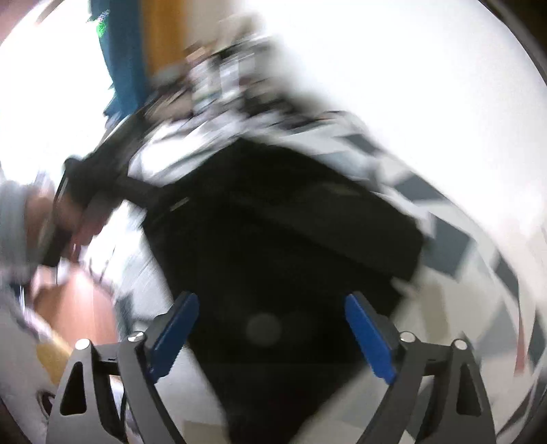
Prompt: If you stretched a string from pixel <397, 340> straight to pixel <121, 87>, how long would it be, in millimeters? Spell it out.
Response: one thousand one hundred fifty-three millimetres

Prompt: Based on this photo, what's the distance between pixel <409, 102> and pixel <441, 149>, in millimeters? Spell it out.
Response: one hundred twenty-three millimetres

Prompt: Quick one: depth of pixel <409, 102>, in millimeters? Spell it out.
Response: three hundred nineteen millimetres

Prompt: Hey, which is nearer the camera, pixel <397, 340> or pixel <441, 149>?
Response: pixel <397, 340>

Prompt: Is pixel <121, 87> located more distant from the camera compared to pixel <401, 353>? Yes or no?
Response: yes

